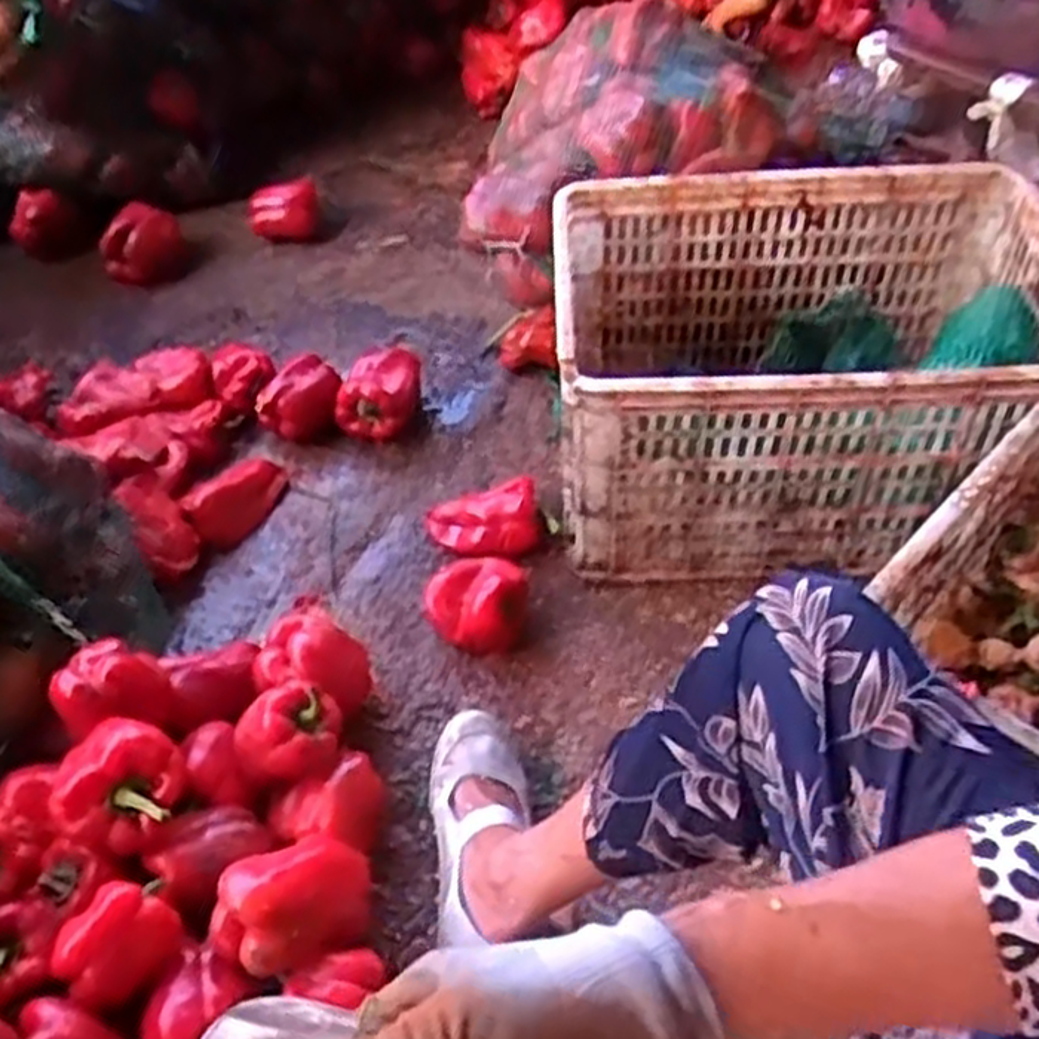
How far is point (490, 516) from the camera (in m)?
1.182
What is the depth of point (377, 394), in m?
1.310
